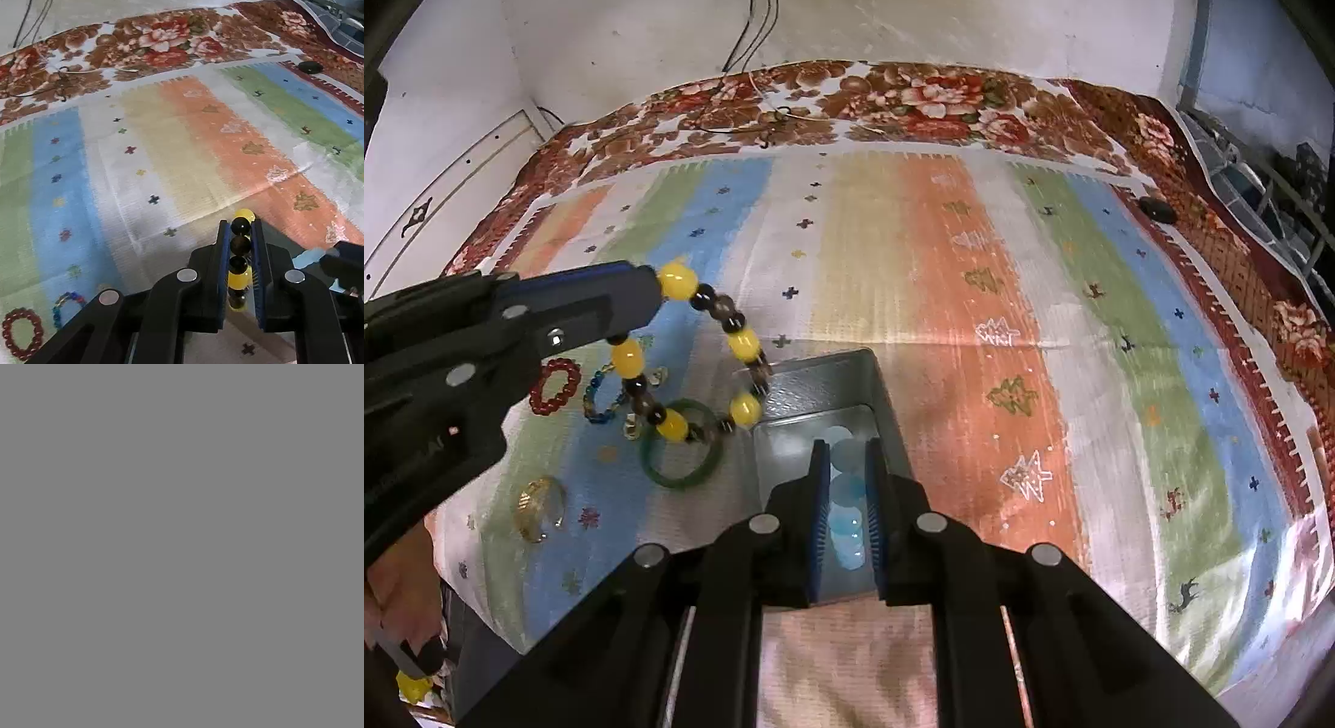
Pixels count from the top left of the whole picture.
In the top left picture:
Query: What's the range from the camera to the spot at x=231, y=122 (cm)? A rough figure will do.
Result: Around 48 centimeters
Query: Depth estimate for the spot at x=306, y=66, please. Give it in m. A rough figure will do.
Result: Around 0.68 meters
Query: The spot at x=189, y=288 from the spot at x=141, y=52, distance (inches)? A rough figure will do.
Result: Around 31 inches
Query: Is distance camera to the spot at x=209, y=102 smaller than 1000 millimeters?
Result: Yes
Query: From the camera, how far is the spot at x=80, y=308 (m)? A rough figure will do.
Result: Around 0.26 meters
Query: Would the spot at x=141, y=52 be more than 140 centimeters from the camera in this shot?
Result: No
